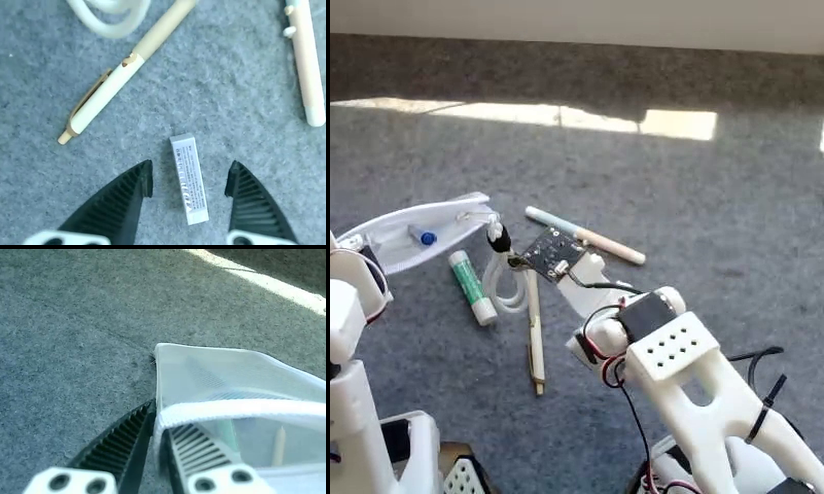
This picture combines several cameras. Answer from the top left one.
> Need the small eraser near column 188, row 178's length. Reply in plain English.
Looks like 6 cm.
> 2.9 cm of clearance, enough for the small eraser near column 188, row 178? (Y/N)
Y
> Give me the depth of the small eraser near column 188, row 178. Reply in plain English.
Roughly 15 cm from the viewpoint.
